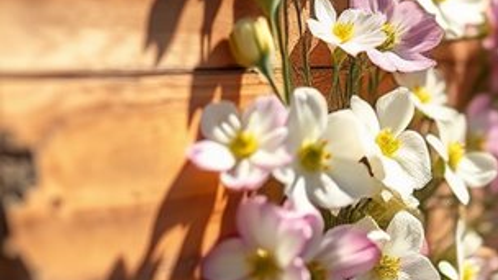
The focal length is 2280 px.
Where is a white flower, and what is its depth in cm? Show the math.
Pixel: (325, 154)
Edge pixels: (303, 85), (343, 207)
Size in the image = √((343 − 303)² + (207 − 85)²) = 128 px
Physical size ≈ 3.8 cm
Depth = focal length × physical size ÷ size in the image = 2280 × 3.8 ÷ 128 = 67.7 cm
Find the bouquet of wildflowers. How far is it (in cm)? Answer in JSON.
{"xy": [398, 166], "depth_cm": 71.1}
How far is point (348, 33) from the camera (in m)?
0.710
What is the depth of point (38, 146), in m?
0.613
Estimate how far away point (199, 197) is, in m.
0.678
